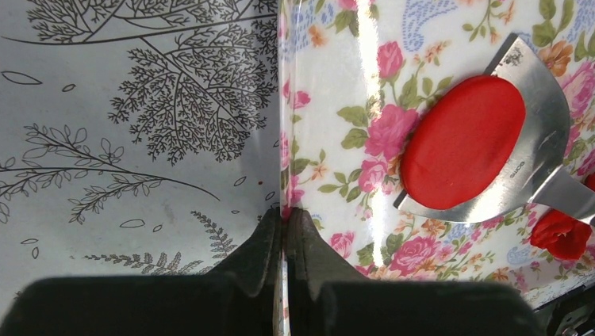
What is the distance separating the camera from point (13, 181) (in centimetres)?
10.7

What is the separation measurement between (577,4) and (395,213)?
120 mm

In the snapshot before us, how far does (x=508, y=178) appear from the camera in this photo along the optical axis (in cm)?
18.3

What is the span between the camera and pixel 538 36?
5.86 inches

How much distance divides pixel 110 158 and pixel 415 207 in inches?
5.47

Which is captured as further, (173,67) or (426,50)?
(426,50)

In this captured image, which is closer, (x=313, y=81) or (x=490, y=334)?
(x=490, y=334)

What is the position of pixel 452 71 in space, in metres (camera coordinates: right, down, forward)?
(0.064, -0.040, 0.142)

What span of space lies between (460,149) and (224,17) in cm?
11.7

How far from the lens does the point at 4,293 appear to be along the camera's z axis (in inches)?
4.88

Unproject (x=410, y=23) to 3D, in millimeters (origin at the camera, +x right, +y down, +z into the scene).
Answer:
(41, -53, 126)

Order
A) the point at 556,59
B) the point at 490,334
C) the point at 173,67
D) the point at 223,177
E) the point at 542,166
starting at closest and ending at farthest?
the point at 490,334 < the point at 173,67 < the point at 223,177 < the point at 556,59 < the point at 542,166

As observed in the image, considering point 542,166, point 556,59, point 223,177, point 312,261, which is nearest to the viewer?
point 312,261

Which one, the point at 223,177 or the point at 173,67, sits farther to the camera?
the point at 223,177

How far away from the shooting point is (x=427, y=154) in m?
0.153

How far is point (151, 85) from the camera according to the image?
10.8 cm

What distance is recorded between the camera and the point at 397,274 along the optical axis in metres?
0.200

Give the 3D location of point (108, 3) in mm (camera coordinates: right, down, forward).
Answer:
(-53, -46, 94)

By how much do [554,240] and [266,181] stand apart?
0.712ft

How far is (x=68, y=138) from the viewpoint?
0.350 ft

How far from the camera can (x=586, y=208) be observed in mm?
191
